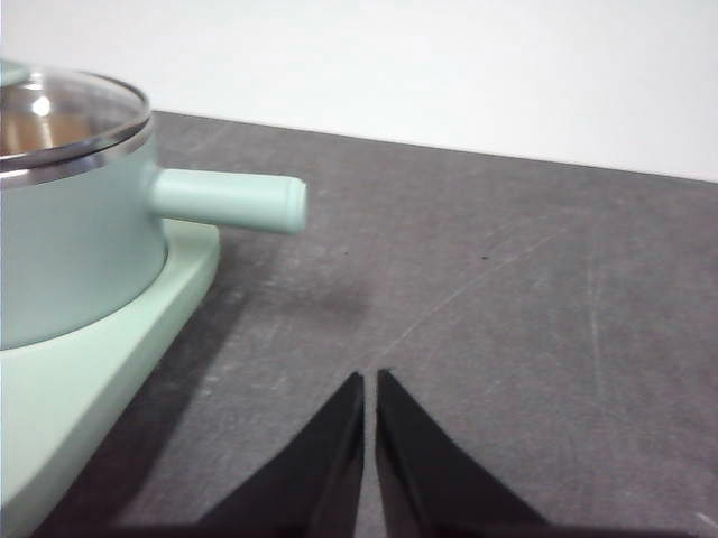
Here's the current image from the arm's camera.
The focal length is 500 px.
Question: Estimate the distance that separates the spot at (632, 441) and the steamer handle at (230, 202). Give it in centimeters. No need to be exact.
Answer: 27 cm or so.

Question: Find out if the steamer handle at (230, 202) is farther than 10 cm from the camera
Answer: yes

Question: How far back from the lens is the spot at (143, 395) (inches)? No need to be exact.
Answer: It's roughly 12 in from the lens.

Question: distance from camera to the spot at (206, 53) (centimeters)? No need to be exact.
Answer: 69 cm, roughly.

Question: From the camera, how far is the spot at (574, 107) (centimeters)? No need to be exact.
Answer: The spot at (574, 107) sits about 67 cm away.

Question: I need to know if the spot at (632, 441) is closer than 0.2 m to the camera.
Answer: no

